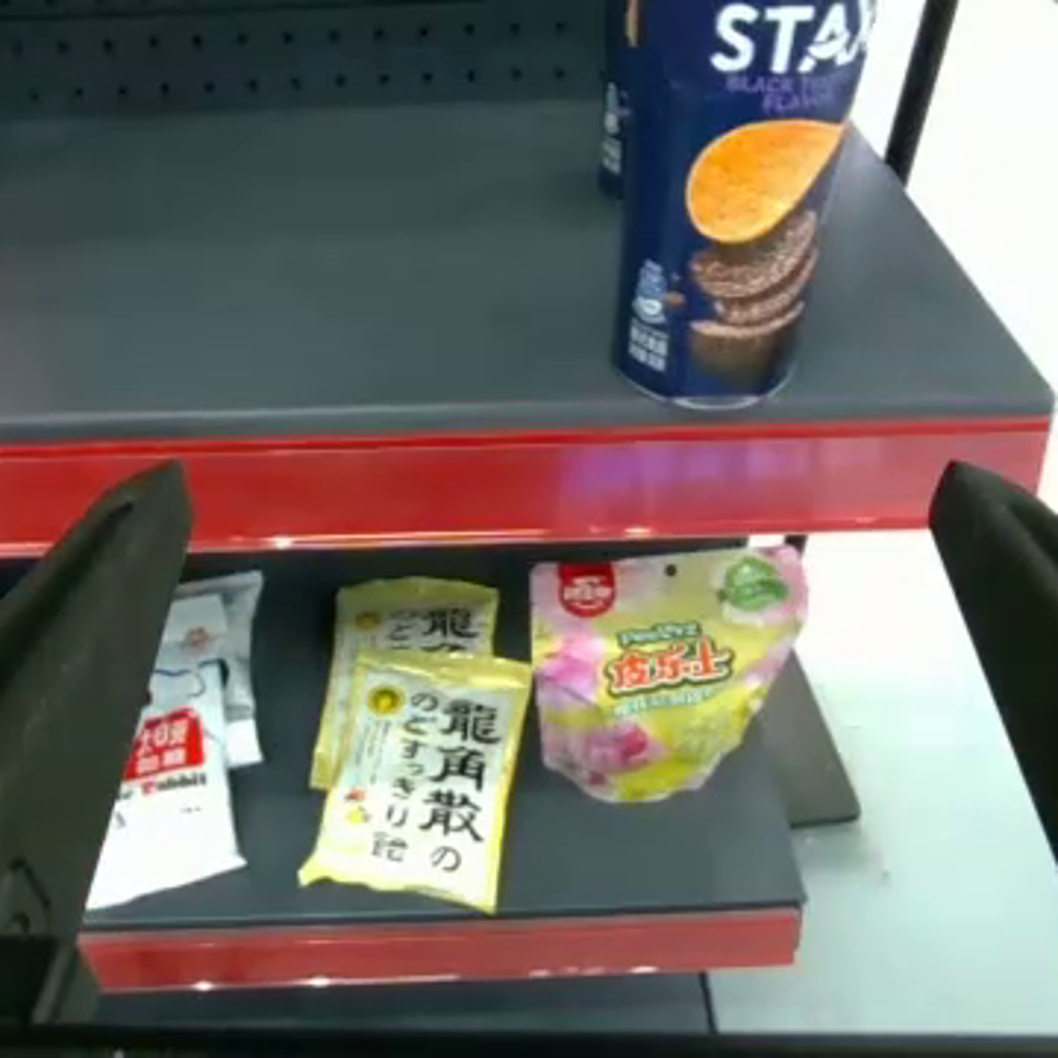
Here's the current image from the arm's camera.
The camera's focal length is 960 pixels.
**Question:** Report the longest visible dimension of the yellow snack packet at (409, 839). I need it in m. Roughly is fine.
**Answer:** 0.17 meters

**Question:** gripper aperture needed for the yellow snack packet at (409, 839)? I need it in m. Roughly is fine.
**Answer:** 0.12 meters

